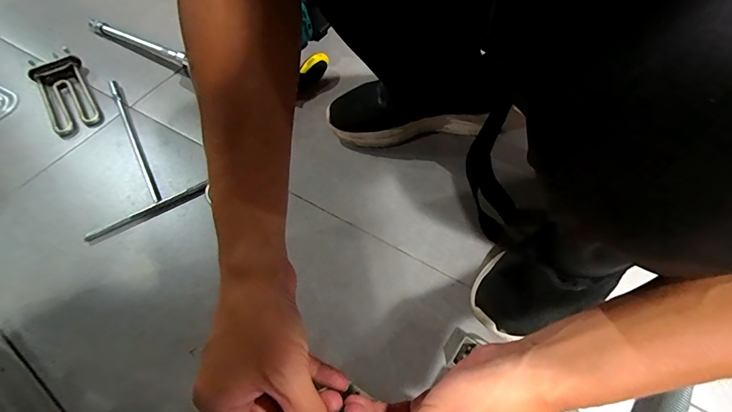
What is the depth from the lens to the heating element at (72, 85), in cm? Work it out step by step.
Opposite edges: (31, 61), (63, 138)
True span across the view ≈ 13.4 cm
Span in pixels = √((63 - 31)² + (138 - 61)²) = 83 px
Focal length ≈ 380 px
Distance from the camera = focal length · true span / span in pixels = 380 · 13.4 / 83 = 61.3 cm
